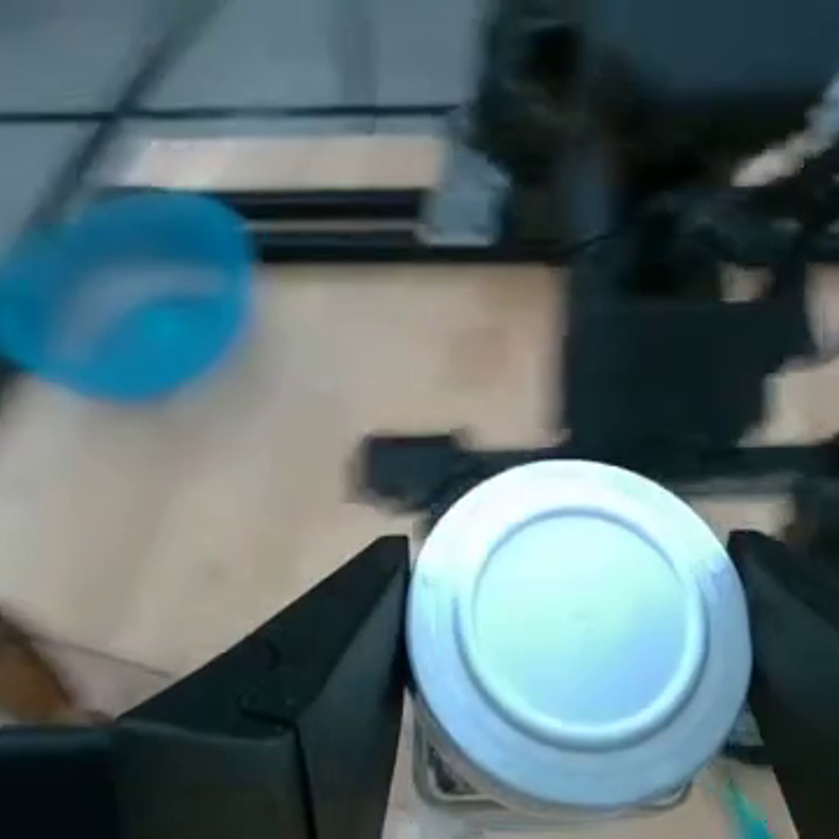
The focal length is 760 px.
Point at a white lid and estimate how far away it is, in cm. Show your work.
Position in the image: (576, 630)
Endpoints: (409, 635), (746, 635)
Size in pixels = 746 - 409 = 337 px
Physical size ~ 4.0 cm
Depth = focal length * physical size / size in pixels = 760 * 4.0 / 337 = 9.0 cm
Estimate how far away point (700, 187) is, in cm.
20.0
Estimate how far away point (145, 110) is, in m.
2.438
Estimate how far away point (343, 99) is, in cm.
236.8
